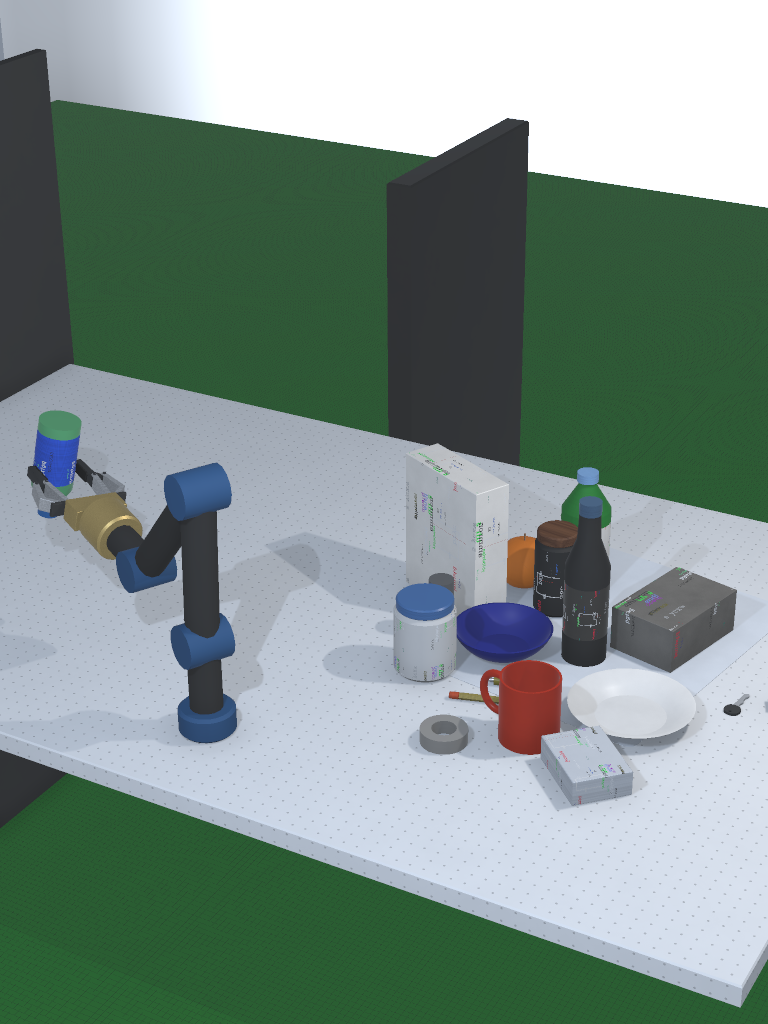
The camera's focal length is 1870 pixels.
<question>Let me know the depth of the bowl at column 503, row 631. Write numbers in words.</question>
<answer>two hundred fifty-six centimetres</answer>
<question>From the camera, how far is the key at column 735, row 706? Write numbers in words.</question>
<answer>two hundred thirty-nine centimetres</answer>
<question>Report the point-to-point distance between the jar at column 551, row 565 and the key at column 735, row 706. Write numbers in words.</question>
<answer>thirty-three centimetres</answer>
